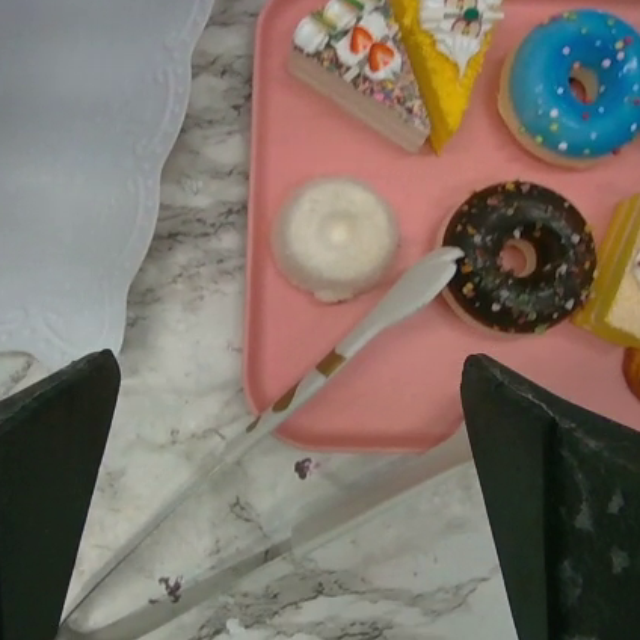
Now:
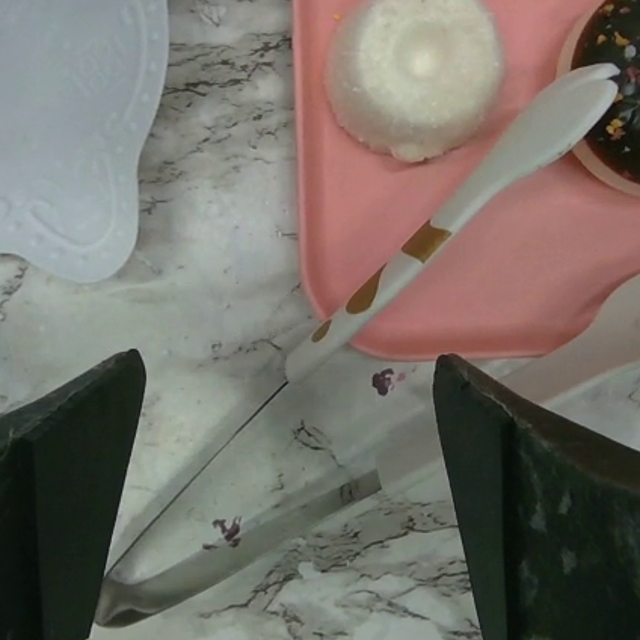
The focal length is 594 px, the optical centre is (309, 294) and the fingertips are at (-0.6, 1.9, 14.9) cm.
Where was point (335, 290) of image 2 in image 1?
[267, 393]
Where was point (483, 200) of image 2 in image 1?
[369, 336]
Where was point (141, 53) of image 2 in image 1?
[138, 213]
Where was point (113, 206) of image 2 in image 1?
[106, 319]
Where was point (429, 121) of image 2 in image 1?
[339, 277]
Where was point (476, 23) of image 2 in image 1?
[373, 213]
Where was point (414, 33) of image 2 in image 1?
[331, 217]
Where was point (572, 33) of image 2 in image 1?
[446, 219]
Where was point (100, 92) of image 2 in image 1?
[105, 236]
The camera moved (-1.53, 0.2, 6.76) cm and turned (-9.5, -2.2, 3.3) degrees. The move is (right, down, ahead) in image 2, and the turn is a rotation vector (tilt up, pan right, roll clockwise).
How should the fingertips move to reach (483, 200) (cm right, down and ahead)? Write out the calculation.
Match in image 1: (369, 336)
Lens distortion: small
Corrected for the turn = (369, 336) rotated by (9.5, 2.2, -3.3) degrees = (392, 233)
Shift in x = 392 - 483 = -91 px
Pixels from centre = 392 - 309 = 83 px
Depth = (focal length × move right - pixels from centre × move ahead) / shift = (594 × (-1.53) - 83 × 6.76) / (-91) = (-908.82 - 561.08) / (-91) = -1469.9 / (-91) = 16.2 cm
Right of the camera = (x - centre x) × depth / focal length = (483 - 309) × 16.2 / 594 = 4.7 cm
Down from the camera = (y - centre y) × depth / focal length = (200 - 294) × 16.2 / 594 = -2.6 cm
Offset = (right, down, depth) - fingertips = (4.7, -2.6, 16.2) - (-0.6, 1.9, 14.9) = (5.3, -4.5, 1.3) cm
Between the fingers? no
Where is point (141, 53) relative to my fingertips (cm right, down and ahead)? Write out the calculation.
Match in image 1: (138, 213)
Lens distortion: small
Corrected for the turn = (138, 213) rotated by (9.5, 2.2, -3.3) degrees = (149, 121)
Shift in y = 121 - 53 = 68 px
Pixels from centre = 121 - 294 = -173 px
Depth = (focal length × move down - pixels from centre × move ahead) / shift = (594 × 0.2 - (-173) × 6.76) / 68 = (118.8 - (-1169.48)) / 68 = 1288.28 / 68 = 18.9 cm
Right of the camera = (x - centre x) × depth / focal length = (141 - 309) × 18.9 / 594 = -5.3 cm
Down from the camera = (y - centre y) × depth / focal length = (53 - 294) × 18.9 / 594 = -7.7 cm
Offset = (right, down, depth) - fingertips = (-5.3, -7.7, 18.9) - (-0.6, 1.9, 14.9) = (-4.7, -9.6, 4.0) cm
Between the fingers? no
